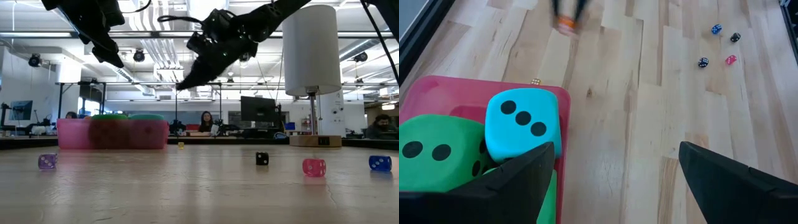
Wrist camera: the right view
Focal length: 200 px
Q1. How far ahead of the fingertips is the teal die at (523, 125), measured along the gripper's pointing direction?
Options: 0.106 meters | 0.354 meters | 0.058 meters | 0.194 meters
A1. 0.106 meters

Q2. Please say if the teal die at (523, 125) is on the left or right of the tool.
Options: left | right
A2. left

